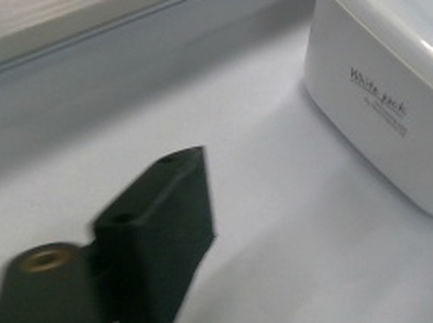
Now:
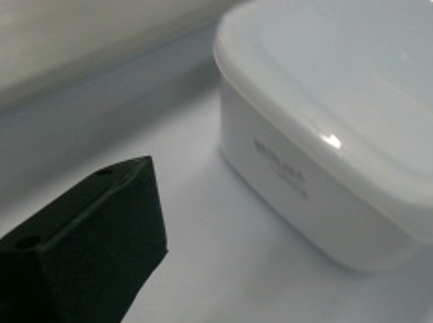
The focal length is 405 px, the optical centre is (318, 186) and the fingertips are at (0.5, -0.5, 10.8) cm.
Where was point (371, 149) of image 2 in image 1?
out of view
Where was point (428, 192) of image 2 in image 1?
out of view
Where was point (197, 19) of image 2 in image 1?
out of view
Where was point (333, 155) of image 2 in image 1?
out of view
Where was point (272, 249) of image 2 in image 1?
[353, 195]
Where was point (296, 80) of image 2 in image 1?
out of view
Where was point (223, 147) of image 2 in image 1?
[308, 84]
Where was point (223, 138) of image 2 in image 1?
[309, 74]
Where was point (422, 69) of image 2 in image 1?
out of view
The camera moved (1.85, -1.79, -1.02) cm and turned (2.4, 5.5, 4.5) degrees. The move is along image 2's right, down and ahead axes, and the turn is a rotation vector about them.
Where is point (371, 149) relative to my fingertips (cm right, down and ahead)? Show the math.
Same point in image 1: out of view, so can't triangulate
Depth ≈ 12.5 cm
Right of the camera = (x - centre x) * depth / focal length = (371 - 318) * 12.5 / 405 = 1.6 cm
Down from the camera = (y - centre y) * depth / focal length = (149 - 186) * 12.5 / 405 = -1.1 cm
From the fingertips = (right, down, depth) - fingertips = (1.6, -1.1, 12.5) - (0.5, -0.5, 10.8) = (1.1, -0.6, 1.7) cm
Between the fingers? no
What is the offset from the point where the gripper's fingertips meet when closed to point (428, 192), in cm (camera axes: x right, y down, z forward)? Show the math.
Same point in image 1: out of view, so can't triangulate
Depth ≈ 12.1 cm
Right of the camera = (x - centre x) * depth / focal length = (428 - 318) * 12.1 / 405 = 3.3 cm
Down from the camera = (y - centre y) * depth / focal length = (192 - 186) * 12.1 / 405 = 0.2 cm
From the fingertips = (right, down, depth) - fingertips = (3.3, 0.2, 12.1) - (0.5, -0.5, 10.8) = (2.8, 0.7, 1.3) cm
Between the fingers? maybe
